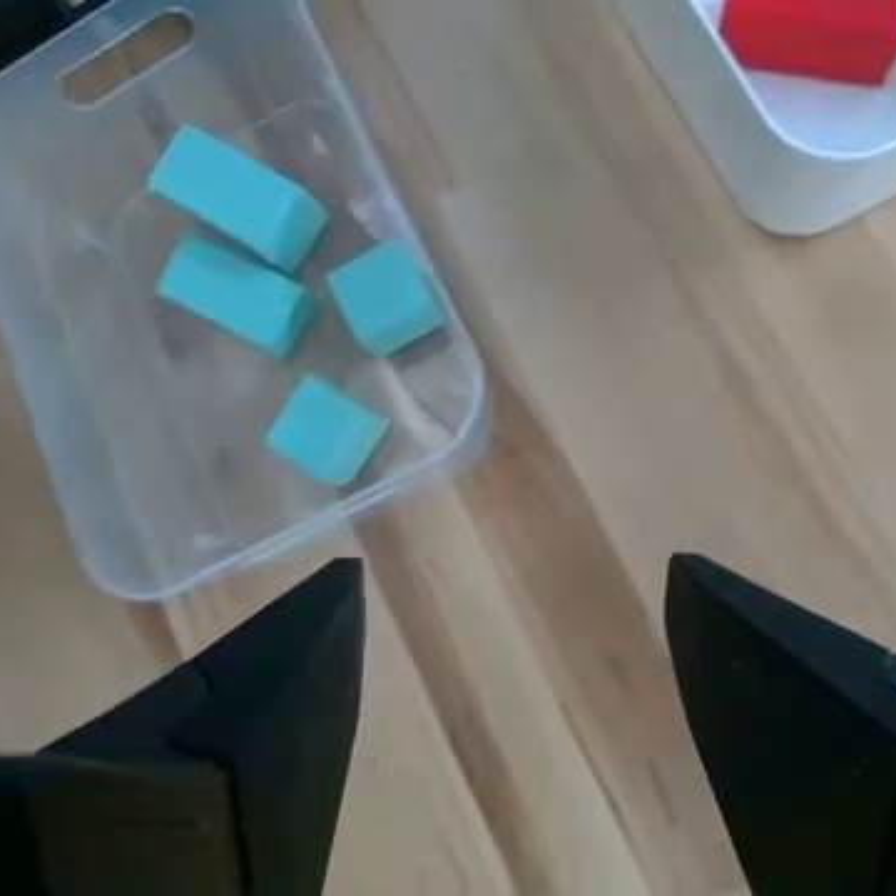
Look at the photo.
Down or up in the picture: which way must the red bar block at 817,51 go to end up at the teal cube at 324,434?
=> down
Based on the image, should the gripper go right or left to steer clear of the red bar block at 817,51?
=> left
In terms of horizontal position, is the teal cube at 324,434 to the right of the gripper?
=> no
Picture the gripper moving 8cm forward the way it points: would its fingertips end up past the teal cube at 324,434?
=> no
